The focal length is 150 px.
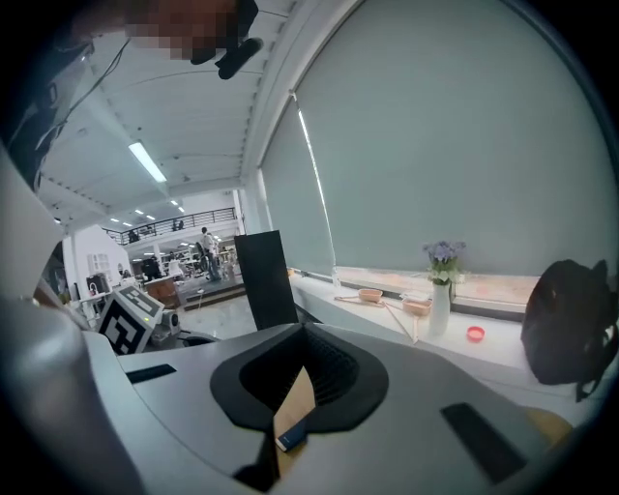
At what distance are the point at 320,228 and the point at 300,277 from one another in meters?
0.898

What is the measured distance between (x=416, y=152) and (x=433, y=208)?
28.3 cm

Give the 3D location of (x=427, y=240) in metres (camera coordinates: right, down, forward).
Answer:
(0.593, -0.057, 0.589)

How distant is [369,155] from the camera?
0.735m

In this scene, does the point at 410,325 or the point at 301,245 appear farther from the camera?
the point at 301,245

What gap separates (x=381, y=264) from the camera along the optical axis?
85.7 centimetres

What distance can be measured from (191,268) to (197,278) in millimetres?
393

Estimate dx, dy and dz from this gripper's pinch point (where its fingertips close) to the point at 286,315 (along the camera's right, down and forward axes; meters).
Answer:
(-0.165, 0.542, 1.183)

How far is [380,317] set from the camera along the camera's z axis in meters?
0.749

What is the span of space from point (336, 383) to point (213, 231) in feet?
18.961

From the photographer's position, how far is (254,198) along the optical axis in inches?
107.03

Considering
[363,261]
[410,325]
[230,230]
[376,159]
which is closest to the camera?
[410,325]

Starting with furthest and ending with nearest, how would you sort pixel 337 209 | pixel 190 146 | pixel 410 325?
pixel 190 146 → pixel 337 209 → pixel 410 325

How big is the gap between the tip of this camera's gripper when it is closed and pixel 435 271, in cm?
65.0

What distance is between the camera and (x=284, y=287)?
128.3cm

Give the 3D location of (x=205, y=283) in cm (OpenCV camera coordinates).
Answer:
(-271.9, 86.8, 348.2)

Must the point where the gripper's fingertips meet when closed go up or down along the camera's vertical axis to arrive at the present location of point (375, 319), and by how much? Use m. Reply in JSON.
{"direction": "down", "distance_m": 0.335}

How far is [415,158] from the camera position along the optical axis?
0.529 meters

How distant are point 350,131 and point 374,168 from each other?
13.41 inches

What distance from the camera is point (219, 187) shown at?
3081mm

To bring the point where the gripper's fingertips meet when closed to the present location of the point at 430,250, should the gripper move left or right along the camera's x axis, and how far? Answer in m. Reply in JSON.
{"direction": "right", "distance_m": 0.512}

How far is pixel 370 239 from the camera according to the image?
894mm

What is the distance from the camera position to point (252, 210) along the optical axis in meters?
3.019

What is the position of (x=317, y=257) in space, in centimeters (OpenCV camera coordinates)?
(13.0, 6.0, 151.4)

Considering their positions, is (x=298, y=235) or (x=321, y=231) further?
(x=298, y=235)

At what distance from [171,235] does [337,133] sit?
5875mm

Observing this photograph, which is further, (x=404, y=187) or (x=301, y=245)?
(x=301, y=245)
